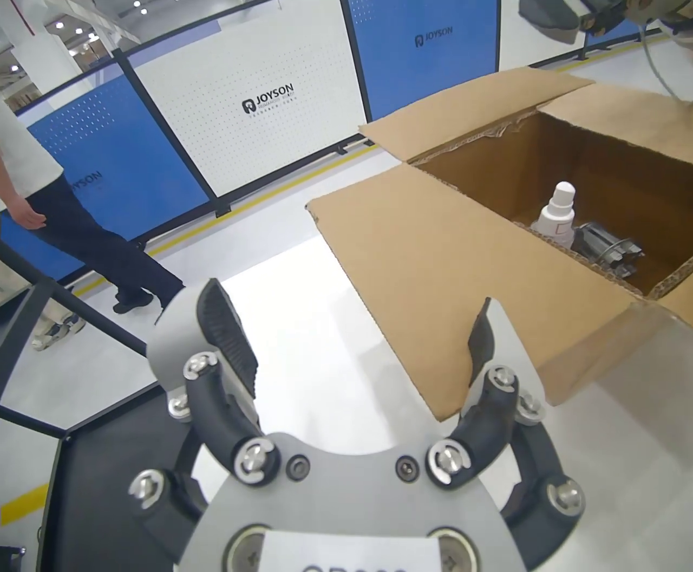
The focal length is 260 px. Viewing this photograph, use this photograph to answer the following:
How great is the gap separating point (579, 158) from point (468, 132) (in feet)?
0.567

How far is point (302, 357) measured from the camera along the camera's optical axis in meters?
0.340

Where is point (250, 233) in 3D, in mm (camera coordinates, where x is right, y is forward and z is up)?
(-743, 1874, 392)

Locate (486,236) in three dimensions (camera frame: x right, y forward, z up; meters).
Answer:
(0.088, 0.167, 0.032)

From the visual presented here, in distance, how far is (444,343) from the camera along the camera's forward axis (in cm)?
12.5

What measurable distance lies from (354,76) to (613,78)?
2.570 m

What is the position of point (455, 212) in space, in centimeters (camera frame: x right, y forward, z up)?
(7.9, 19.7, 5.7)

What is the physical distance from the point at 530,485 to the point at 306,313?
34.3cm

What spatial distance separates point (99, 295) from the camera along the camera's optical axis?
5.941ft

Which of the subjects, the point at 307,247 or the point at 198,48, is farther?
the point at 198,48

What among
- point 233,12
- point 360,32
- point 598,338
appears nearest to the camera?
point 598,338

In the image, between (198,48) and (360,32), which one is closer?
(198,48)

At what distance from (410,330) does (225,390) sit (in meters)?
0.090

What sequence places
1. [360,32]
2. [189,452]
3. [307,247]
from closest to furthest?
1. [189,452]
2. [307,247]
3. [360,32]

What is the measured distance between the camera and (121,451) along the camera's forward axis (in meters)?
0.542

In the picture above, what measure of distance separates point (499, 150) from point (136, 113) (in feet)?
7.479

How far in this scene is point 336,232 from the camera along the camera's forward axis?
211mm

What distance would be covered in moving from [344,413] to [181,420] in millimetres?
236

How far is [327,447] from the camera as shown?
0.263 metres

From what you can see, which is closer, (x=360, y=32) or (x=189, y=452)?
(x=189, y=452)

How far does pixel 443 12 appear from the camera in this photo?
194.6 cm

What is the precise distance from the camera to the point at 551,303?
132mm

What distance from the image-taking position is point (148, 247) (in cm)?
216.2
